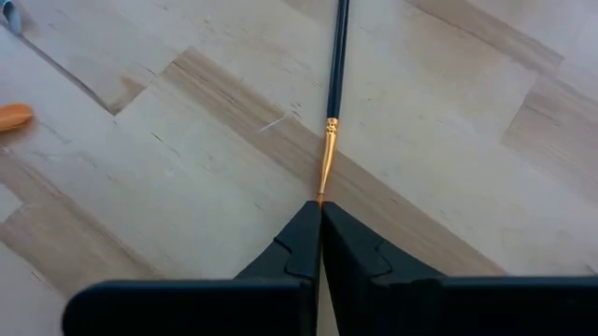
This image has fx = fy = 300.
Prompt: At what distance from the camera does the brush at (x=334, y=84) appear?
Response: Roughly 12.7 centimeters.

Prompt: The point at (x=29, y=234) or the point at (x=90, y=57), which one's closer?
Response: The point at (x=29, y=234) is in front.

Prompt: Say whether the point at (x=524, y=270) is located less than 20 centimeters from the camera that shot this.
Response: Yes.

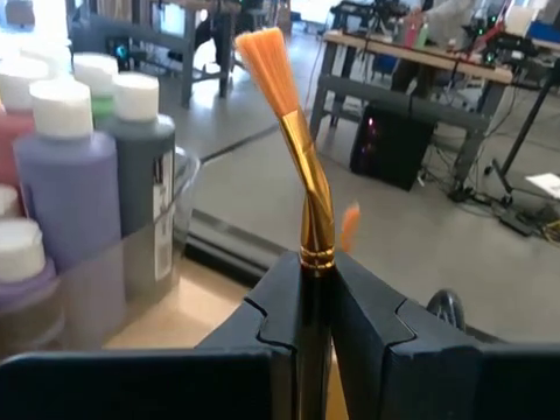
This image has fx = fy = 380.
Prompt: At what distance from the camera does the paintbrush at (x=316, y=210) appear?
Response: Roughly 8.8 centimeters.

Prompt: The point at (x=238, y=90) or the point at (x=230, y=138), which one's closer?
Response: The point at (x=230, y=138) is in front.

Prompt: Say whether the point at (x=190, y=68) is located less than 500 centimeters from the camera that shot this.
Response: Yes.

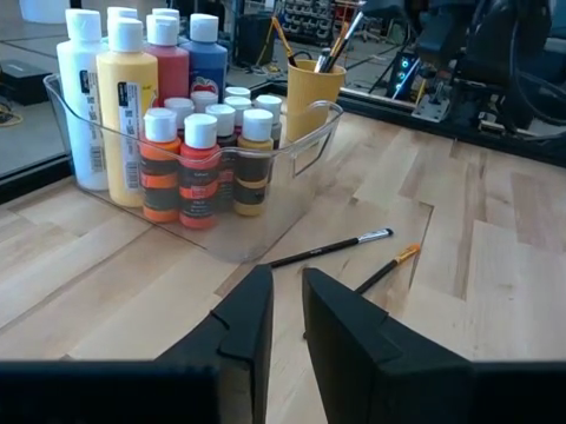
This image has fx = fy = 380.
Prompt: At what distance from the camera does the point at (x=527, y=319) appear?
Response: Roughly 32.2 centimeters.

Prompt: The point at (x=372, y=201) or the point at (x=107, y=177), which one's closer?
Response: The point at (x=107, y=177) is in front.

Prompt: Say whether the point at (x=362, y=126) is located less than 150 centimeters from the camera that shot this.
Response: Yes.

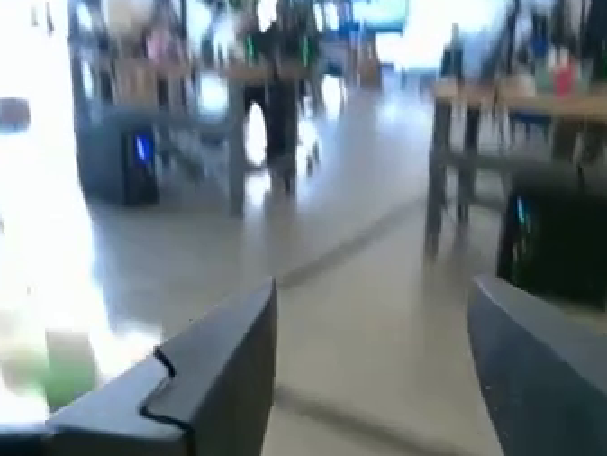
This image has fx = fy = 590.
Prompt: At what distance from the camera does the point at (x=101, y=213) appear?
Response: Roughly 349.1 centimeters.

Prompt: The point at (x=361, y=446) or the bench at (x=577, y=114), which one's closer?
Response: The point at (x=361, y=446) is in front.

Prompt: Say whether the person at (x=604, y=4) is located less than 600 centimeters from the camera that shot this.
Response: Yes.

